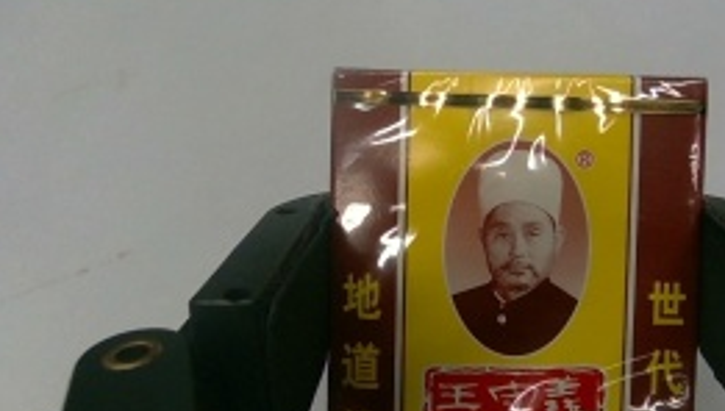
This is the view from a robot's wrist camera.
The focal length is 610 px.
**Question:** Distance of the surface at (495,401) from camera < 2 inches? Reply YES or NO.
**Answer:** NO

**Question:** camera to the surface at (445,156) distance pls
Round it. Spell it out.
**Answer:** four inches

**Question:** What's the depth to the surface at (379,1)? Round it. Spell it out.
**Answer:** eight inches

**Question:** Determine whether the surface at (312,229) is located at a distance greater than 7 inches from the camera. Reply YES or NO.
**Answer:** NO

